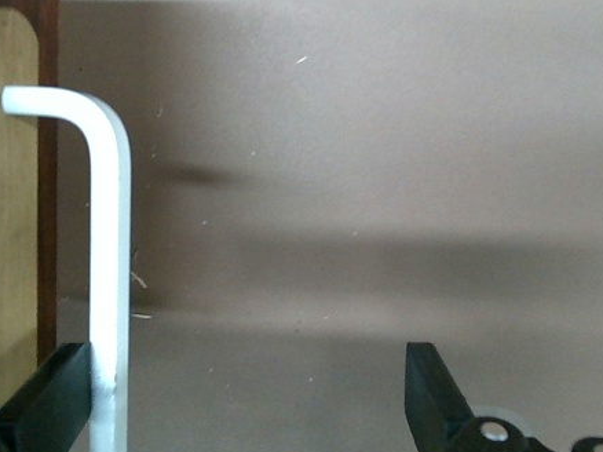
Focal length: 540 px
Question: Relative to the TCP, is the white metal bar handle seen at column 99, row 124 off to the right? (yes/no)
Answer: no

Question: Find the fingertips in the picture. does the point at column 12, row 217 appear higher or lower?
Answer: higher

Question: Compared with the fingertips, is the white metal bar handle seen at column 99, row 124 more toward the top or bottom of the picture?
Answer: top

